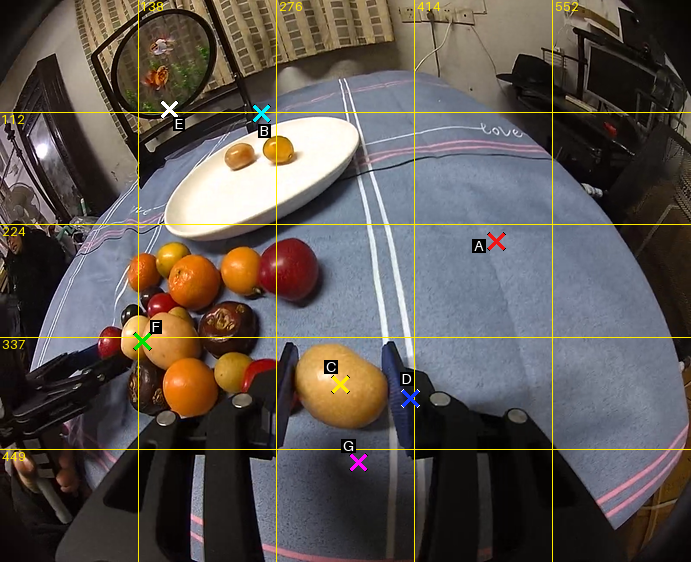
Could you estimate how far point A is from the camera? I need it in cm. 16.6
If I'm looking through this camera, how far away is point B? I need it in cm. 55.5
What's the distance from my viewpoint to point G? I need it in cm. 11.2
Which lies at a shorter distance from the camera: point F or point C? point C
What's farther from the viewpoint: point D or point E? point E
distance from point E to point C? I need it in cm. 72.4
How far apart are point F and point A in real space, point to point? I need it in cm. 26.6
